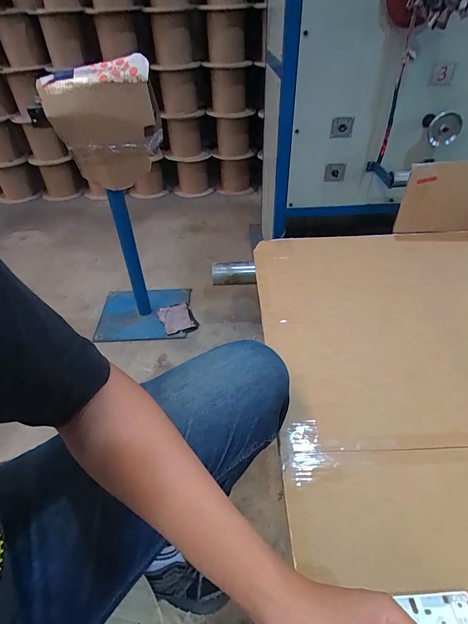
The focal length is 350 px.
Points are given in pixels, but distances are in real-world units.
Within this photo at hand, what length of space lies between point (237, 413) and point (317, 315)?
33.6cm

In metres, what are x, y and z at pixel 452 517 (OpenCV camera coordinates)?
(0.270, 0.254, 0.432)

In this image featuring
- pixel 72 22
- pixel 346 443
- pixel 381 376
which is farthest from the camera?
pixel 72 22

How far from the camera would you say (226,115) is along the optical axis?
235.4cm

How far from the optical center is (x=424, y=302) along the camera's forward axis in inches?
28.60

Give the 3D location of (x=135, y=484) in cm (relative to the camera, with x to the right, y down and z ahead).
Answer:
(-9.4, 16.5, 33.5)

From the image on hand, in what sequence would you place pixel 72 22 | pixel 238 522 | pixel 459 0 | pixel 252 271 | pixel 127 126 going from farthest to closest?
pixel 72 22 → pixel 252 271 → pixel 127 126 → pixel 459 0 → pixel 238 522

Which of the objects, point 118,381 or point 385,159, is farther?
point 385,159

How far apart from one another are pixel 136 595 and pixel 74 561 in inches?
5.65

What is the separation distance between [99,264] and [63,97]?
3.856 feet

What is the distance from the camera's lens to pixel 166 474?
13.16 inches

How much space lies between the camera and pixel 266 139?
235.2 cm

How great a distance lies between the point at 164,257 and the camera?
2283 millimetres

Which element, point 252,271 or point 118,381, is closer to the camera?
point 118,381

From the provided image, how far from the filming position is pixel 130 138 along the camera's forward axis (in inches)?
47.27

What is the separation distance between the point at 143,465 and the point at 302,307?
1.564 feet

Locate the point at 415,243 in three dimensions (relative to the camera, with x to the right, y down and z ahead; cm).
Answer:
(46.2, -17.4, 89.3)

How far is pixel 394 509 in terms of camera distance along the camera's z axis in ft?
1.45

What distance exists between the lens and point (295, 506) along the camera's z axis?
447 millimetres

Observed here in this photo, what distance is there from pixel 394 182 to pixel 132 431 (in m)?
1.42

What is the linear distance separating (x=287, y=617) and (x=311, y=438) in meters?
0.27

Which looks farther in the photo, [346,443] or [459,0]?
[459,0]

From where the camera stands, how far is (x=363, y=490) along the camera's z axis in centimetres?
46.2
